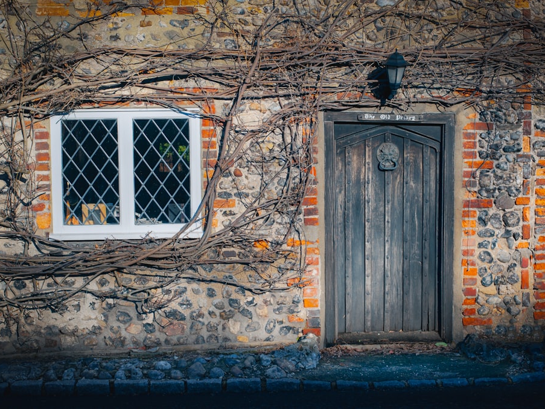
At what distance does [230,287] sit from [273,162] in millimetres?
1434

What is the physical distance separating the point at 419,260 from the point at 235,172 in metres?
2.34

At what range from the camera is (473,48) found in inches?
210

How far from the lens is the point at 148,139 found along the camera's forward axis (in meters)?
5.33

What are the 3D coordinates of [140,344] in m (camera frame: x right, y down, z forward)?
(-1.42, 1.51, 5.28)

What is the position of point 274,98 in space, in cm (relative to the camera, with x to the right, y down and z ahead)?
(2, -115, 530)

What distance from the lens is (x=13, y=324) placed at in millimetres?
5250

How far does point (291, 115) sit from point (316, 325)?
7.54 ft

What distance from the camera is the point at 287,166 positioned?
5.32 meters

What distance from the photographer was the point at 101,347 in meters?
5.26

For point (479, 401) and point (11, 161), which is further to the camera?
point (11, 161)

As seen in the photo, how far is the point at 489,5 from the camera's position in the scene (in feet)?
17.6

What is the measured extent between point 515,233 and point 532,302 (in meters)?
0.81

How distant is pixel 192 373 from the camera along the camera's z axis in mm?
4707

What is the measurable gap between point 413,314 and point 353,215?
1.36 m

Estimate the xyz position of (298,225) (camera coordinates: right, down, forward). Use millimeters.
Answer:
(284, 225, 5350)

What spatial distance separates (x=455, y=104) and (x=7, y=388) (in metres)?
5.35

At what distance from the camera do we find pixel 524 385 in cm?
462

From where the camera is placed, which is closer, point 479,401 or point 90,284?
point 479,401

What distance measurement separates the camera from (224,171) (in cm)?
528
